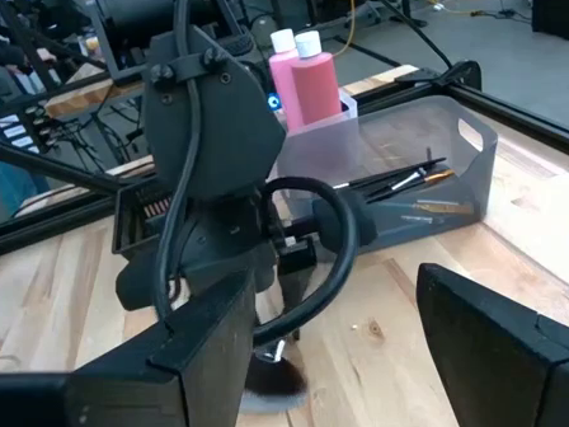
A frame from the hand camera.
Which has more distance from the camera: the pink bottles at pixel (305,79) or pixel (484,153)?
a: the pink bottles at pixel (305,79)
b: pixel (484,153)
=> a: the pink bottles at pixel (305,79)
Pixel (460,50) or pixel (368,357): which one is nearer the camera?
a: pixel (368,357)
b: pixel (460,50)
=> a: pixel (368,357)
